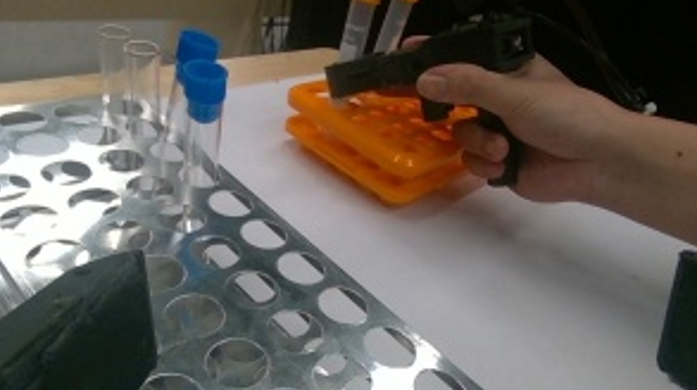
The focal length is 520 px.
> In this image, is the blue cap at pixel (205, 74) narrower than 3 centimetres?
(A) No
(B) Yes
B
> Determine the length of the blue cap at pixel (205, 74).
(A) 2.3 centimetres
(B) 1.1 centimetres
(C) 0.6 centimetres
A
